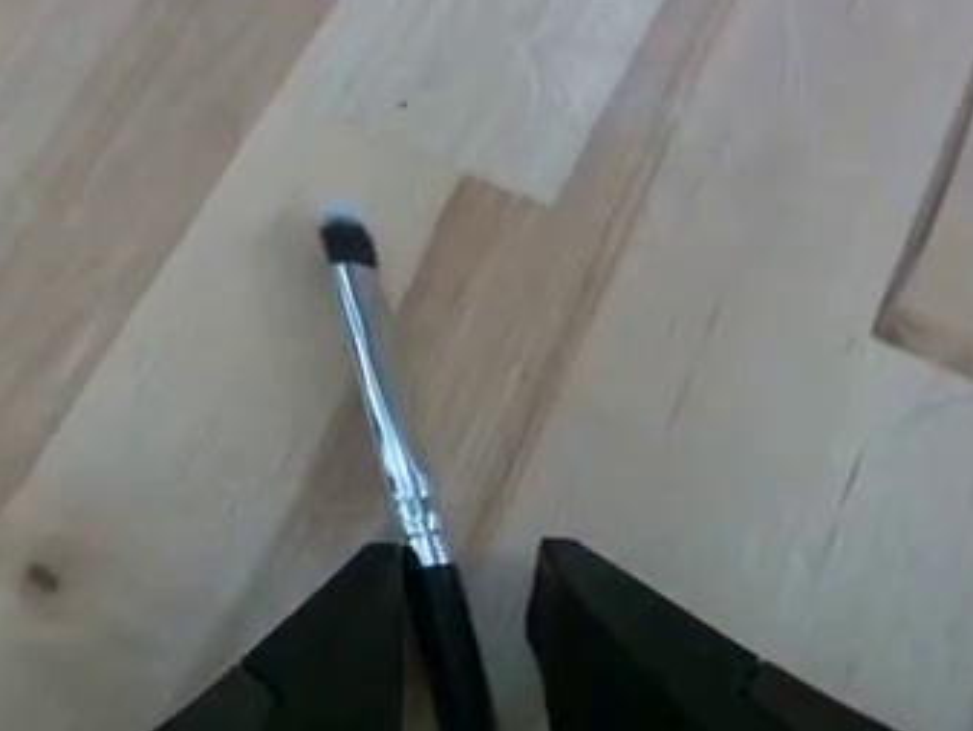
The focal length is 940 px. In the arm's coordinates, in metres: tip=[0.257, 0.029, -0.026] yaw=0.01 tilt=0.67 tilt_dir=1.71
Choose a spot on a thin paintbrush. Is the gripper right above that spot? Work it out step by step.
Thin paintbrush: at (382, 414)
Spot straight below the gripper: (492, 600)
Offset right in the picture: about -0.013 m
Offset up in the picture: about 0.022 m
Picture right, in the arm's axes = (cos(yaw), sin(yaw)) = (cos(0.01), sin(0.01)) = (1.000, 0.010)
Picture up, in the arm's axes = (-sin(yaw), cos(yaw)) = (-0.010, 1.000)
Move = offset right * picture right + offset up * picture up = -0.013 * (1.000, 0.010) + 0.022 * (-0.010, 1.000) = (-0.013, 0.022) m
Target = tip + move = (0.257, 0.029) + (-0.013, 0.022) = (0.244, 0.051) m
Distance to move = sqrt((-0.013)^2 + 0.022^2) = 0.026 m
Lined up (within 0.02 m)? 0.026 >= 0.02, so no
